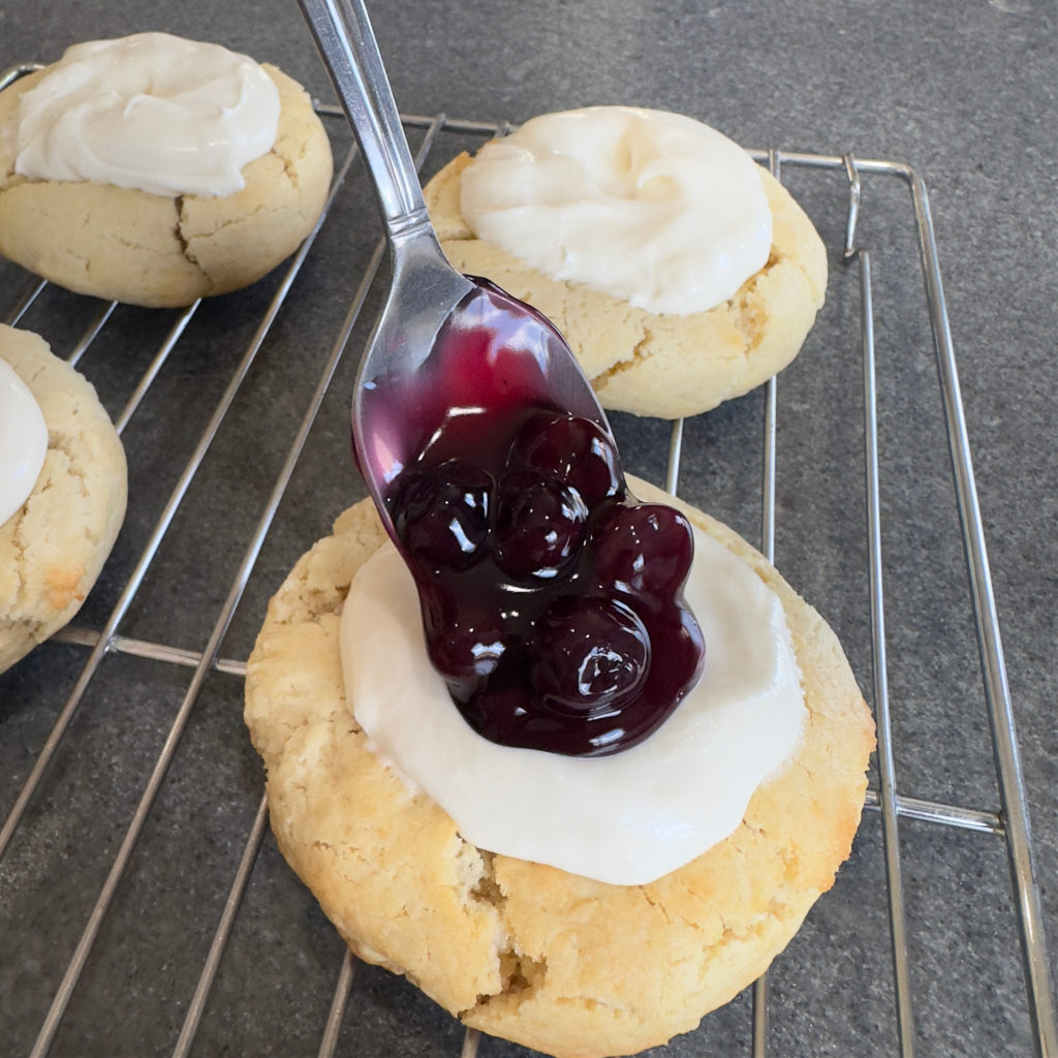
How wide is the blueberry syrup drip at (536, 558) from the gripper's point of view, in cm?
That'd be about 3.4 cm.

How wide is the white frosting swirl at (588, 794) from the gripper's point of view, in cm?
That'd be about 5.7 cm.

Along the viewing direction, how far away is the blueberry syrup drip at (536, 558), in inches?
Maybe 6.9 in.

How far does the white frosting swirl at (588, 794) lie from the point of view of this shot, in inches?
About 6.8 in.

